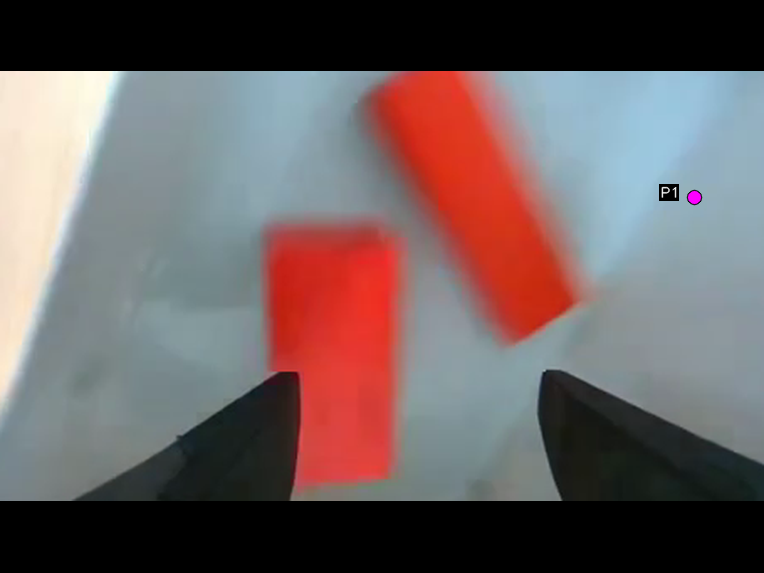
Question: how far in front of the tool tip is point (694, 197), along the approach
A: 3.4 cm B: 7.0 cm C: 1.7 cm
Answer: B: 7.0 cm

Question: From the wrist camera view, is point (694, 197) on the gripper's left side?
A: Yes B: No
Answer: B: No

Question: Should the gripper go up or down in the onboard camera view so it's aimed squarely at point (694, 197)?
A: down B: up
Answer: B: up

